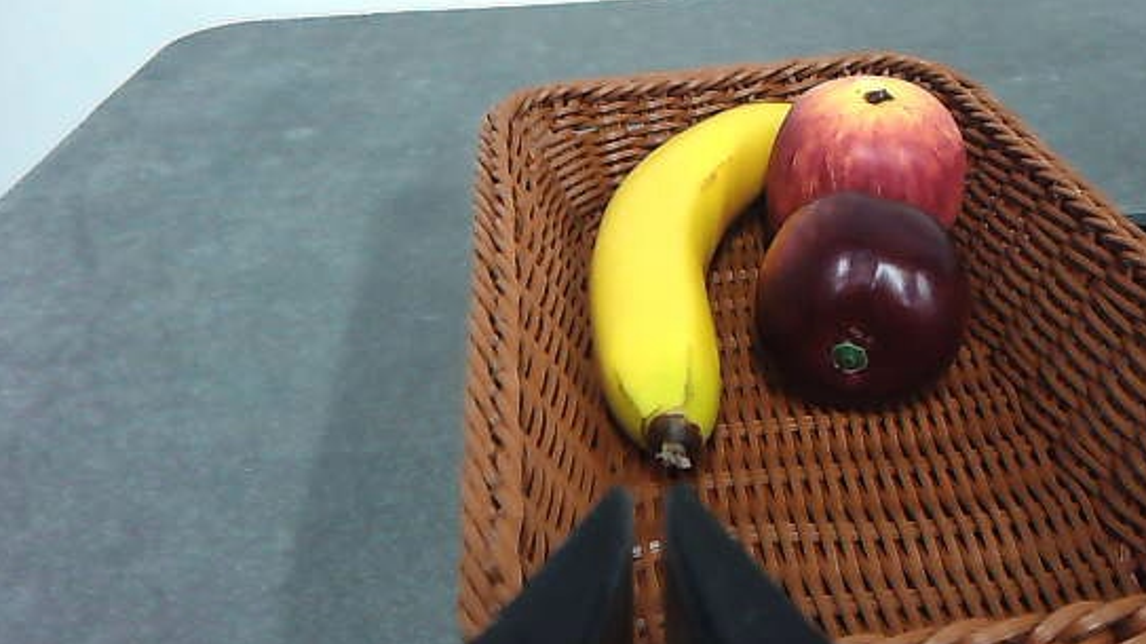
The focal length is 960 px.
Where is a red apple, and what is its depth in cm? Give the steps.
Position in the image: (879, 136)
Endpoints: (770, 153), (962, 151)
Size in pixels = √((962 − 770)² + (153 − 151)²) = 192 px
Physical size ≈ 6.5 cm
Distance = focal length × physical size / size in pixels = 960 × 6.5 / 192 = 32.5 cm
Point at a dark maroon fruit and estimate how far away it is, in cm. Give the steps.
Position in the image: (860, 292)
Endpoints: (756, 298), (967, 298)
Size in pixels = 967 − 756 = 211 px
Physical size ≈ 6.1 cm
Distance = focal length × physical size / size in pixels = 960 × 6.1 / 211 = 27.8 cm
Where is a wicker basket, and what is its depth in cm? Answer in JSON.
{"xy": [1062, 531], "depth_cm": 25.3}
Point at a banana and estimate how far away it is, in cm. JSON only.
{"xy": [667, 218], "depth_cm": 32.0}
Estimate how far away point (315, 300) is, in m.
0.379
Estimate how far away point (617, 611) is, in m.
0.098
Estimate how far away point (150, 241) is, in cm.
42.4
